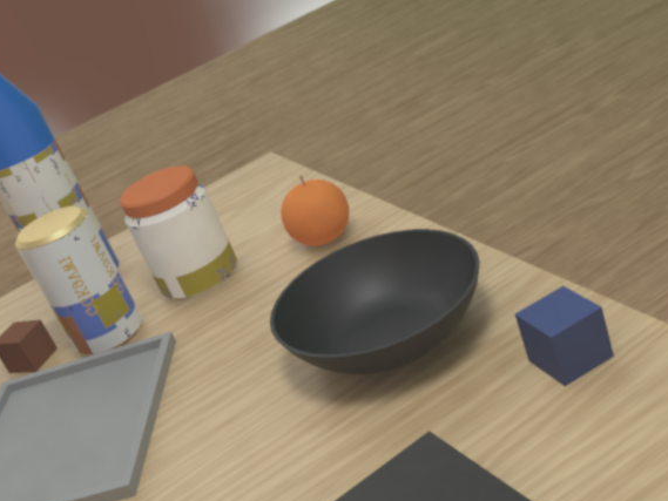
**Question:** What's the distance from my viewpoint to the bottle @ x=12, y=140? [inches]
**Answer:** 34.3 inches

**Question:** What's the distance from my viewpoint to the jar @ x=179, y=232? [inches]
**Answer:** 32.1 inches

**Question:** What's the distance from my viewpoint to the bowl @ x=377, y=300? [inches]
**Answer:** 28.4 inches

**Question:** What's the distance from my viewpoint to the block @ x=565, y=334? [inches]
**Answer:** 22.0 inches

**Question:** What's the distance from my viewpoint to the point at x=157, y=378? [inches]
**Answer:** 28.6 inches

